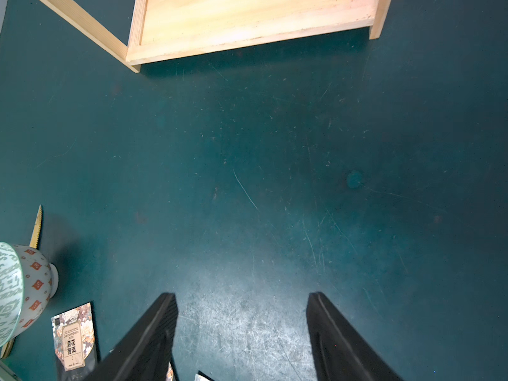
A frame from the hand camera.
- How far ahead of the fingertips is the round patterned bowl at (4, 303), measured along the gripper's pointing direction?
- 13.2 centimetres
- distance left right from fingers to the round patterned bowl?
- left by 32.3 centimetres
